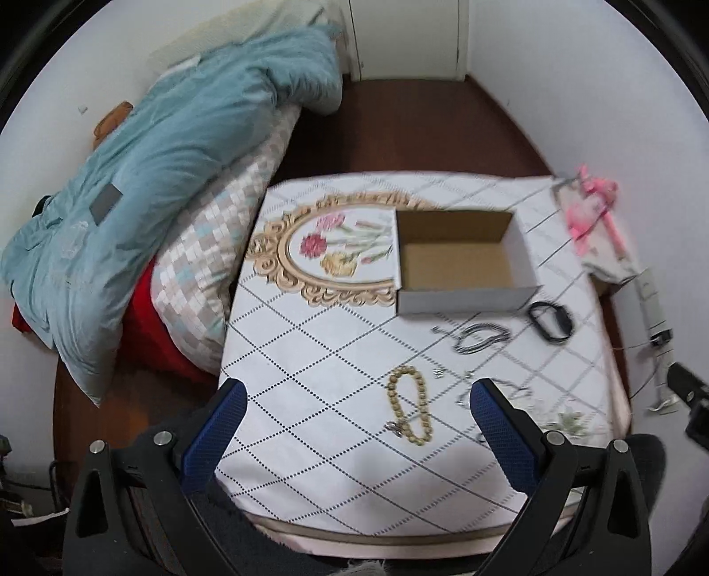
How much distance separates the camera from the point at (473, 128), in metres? 1.199 m
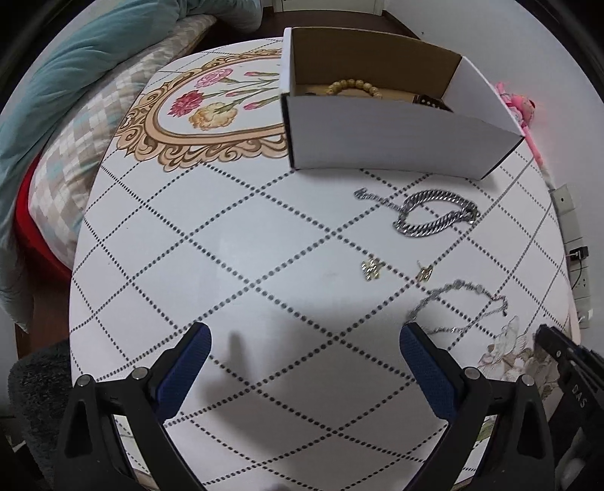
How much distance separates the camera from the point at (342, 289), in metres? 0.143 m
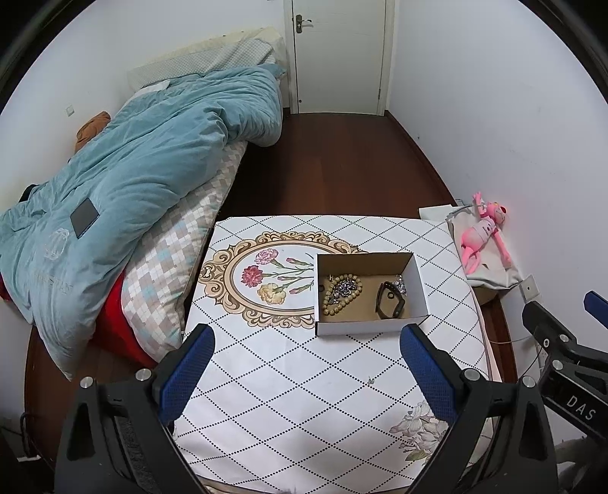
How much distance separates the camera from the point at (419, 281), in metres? 0.347 m
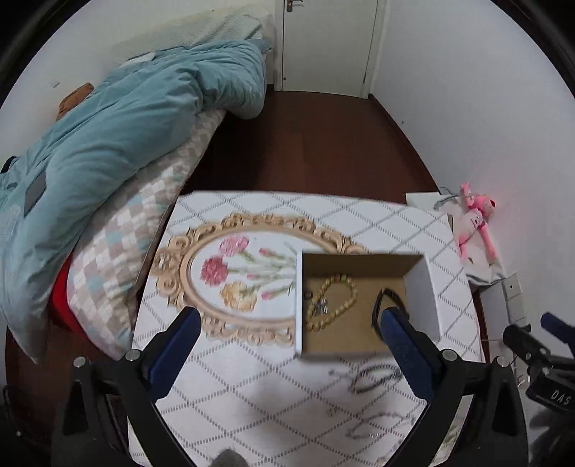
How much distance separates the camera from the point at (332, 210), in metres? 0.381 m
